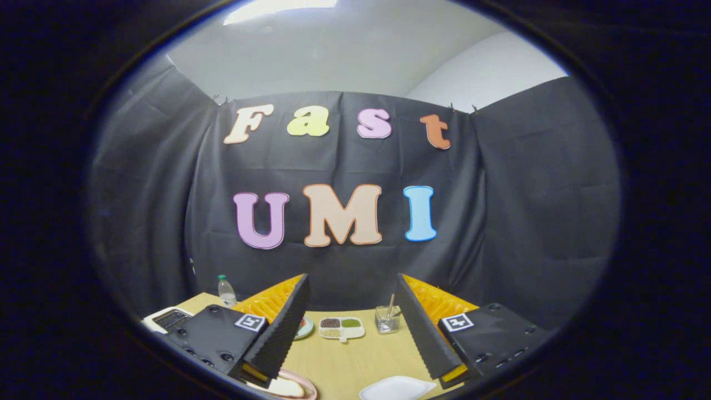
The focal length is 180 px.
What's the range from the camera to the divided condiment dish at (342, 327), in metres? Format: JSON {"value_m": 0.515}
What's the range from the camera to the spot at (326, 193), in metres? Format: JSON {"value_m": 0.846}
What's the range from the camera to the spot at (484, 186), in metres? Format: JSON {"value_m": 0.878}
What's the range from the camera to the spot at (388, 311), in metres? Format: JSON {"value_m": 0.542}
What's the range from the camera to the spot at (295, 76), in metres? Format: JSON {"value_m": 1.467}
What's the range from the camera to the spot at (240, 253), in metres? Format: JSON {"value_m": 0.746}
how far away is the spot at (344, 247) from the camera in this shot
Answer in metres. Format: JSON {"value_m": 0.819}
From where this photo was taken, how far away is the spot at (453, 188), in metres? Format: JSON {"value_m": 0.900}
